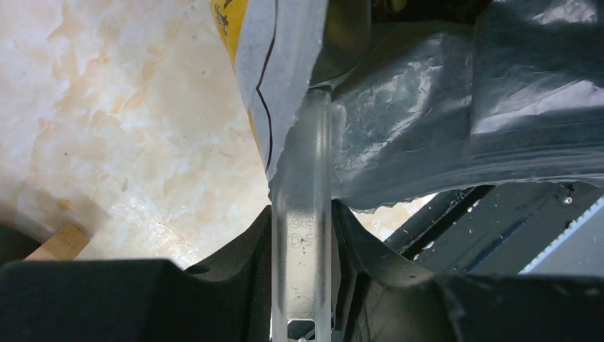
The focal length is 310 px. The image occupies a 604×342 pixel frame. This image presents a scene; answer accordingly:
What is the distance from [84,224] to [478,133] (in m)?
0.287

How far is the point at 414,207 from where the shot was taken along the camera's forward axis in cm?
31.2

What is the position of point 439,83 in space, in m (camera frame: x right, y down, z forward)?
(0.074, -0.049, 0.171)

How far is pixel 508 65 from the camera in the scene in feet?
0.554

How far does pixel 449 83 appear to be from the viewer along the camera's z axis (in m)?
0.171

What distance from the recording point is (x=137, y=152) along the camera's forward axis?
238 millimetres

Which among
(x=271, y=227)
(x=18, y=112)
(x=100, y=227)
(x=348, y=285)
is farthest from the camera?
(x=100, y=227)

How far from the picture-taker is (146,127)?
23.5cm

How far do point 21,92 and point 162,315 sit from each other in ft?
0.872

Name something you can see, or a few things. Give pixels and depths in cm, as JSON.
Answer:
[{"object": "translucent scoop handle", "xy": [302, 200], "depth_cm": 12.0}]

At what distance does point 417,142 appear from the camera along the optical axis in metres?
0.170

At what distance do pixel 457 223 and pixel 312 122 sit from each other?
0.270 m

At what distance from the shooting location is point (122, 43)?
8.61 inches

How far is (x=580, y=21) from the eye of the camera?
0.165m

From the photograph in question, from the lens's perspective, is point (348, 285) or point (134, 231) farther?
point (134, 231)

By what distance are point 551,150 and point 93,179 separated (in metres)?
0.306

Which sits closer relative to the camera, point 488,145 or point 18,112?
point 488,145

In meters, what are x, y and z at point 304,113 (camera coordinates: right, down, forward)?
(-0.001, -0.023, 0.125)
